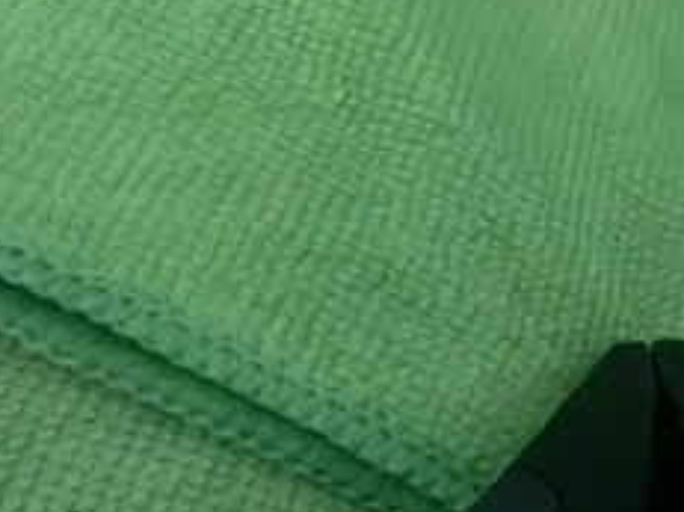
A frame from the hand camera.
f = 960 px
What's the range from the camera to the spot at x=652, y=279, in centimeters?
11.1 centimetres
Measure the straight-line distance from the spot at x=196, y=347 to the spot at x=504, y=220. (in centimeters)
3.7 centimetres
What's the distance from my viewpoint to the spot at x=469, y=318, in centimeters?
10.7 centimetres
Is the spot at x=537, y=418 nearer to the point the photo was taken from than the spot at x=655, y=72? Write 1 for yes and 0 for no.
1
